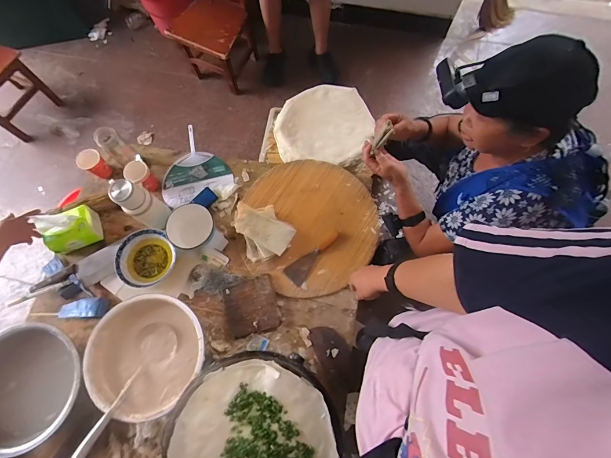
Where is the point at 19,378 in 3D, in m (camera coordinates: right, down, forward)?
(-0.810, 0.424, 0.921)

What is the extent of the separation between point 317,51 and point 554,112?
136.9cm

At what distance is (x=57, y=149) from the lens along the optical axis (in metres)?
1.781

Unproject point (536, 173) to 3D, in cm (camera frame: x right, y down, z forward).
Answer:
(52.3, -12.7, 73.6)

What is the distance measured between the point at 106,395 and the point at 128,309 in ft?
0.706

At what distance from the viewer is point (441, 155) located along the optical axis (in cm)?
109.6

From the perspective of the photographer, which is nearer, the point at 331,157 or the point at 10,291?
the point at 331,157

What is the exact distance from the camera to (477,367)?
240 mm

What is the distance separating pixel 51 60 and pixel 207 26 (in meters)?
1.136

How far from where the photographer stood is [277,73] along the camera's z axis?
179.1 cm

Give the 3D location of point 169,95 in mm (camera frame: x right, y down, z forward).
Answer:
(-761, -748, 1822)

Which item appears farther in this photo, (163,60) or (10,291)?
(163,60)

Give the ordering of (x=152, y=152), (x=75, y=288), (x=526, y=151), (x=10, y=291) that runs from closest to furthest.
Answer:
1. (x=526, y=151)
2. (x=75, y=288)
3. (x=152, y=152)
4. (x=10, y=291)

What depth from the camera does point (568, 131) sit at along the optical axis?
2.402ft

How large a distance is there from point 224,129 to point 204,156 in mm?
685

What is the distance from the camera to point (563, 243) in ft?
0.887

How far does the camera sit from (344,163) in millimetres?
1188

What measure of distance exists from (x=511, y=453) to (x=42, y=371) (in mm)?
1195

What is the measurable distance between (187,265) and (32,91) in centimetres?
174.4

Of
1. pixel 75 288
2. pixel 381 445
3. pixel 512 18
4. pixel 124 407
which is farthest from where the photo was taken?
pixel 512 18

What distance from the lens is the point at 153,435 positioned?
34.16 inches

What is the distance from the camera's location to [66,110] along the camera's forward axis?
1.882 m

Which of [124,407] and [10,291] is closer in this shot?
[124,407]
